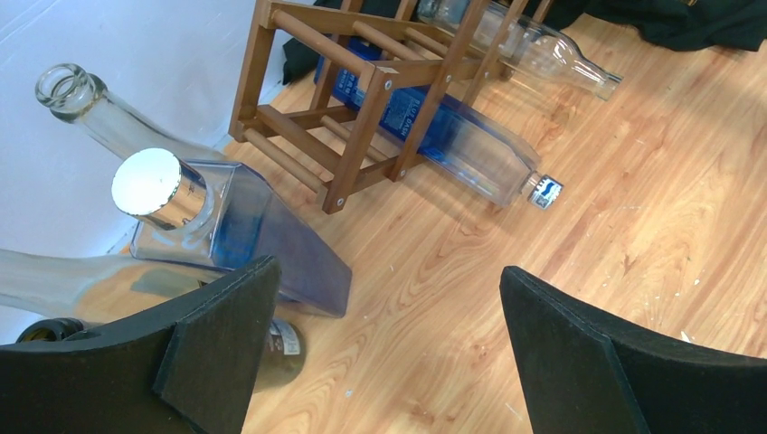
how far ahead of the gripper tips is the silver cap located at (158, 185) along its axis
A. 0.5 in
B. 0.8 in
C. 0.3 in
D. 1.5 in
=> D
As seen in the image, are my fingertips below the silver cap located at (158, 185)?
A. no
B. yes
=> B
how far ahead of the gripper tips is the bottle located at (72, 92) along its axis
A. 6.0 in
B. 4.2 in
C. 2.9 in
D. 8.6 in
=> B
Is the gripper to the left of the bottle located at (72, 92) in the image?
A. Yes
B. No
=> B
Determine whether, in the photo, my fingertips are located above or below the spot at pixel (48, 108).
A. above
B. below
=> B
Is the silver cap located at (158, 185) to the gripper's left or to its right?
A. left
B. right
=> A
